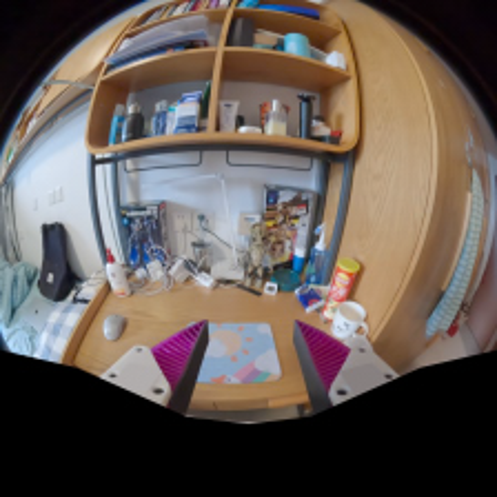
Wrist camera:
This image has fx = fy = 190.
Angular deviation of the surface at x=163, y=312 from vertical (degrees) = 90
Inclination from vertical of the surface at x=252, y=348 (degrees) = 89
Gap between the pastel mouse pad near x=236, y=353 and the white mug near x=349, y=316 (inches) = 7
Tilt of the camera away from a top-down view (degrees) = 64
